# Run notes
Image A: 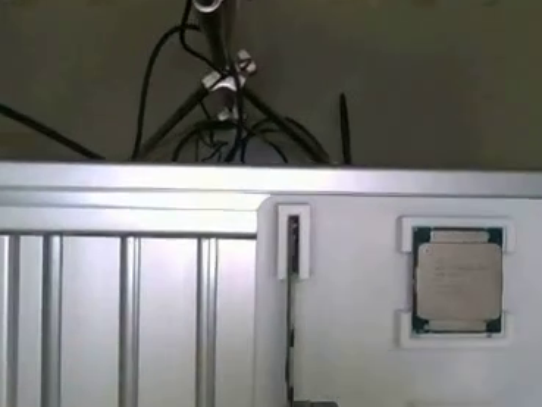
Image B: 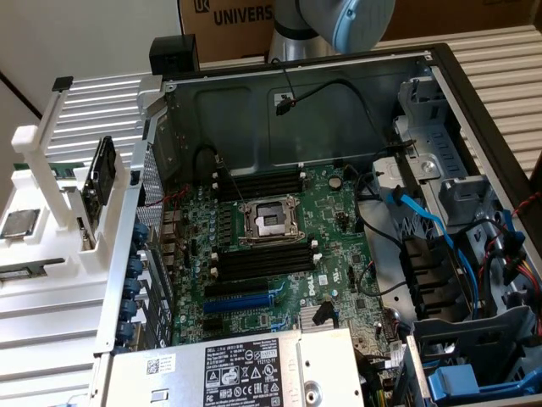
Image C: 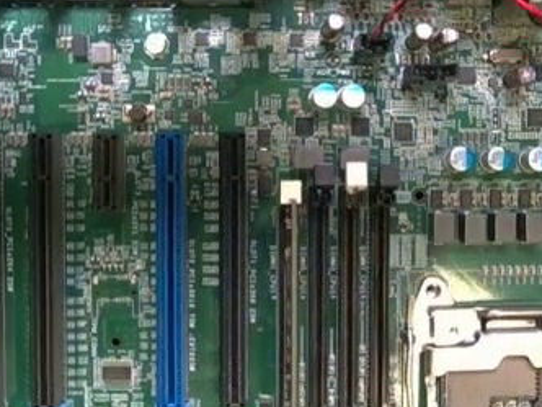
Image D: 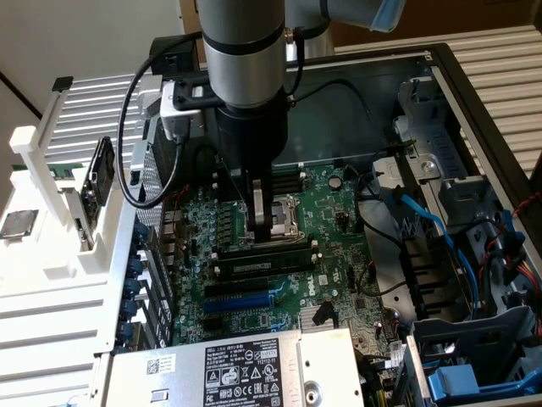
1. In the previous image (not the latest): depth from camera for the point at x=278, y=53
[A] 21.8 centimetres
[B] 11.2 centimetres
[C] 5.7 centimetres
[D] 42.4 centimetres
A
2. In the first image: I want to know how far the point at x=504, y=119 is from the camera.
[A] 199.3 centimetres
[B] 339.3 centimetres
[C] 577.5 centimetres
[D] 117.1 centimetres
D
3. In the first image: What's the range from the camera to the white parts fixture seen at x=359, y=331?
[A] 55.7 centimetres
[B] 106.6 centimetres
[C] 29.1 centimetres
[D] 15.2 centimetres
C
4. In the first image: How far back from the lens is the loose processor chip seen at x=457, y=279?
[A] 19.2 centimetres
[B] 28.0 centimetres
B
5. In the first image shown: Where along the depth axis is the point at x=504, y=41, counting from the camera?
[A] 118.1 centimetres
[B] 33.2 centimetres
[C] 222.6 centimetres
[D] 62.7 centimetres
A
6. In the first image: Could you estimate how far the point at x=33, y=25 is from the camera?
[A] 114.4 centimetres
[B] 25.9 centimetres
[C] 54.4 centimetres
A
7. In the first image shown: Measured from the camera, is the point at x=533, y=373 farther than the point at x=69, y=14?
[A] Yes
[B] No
B
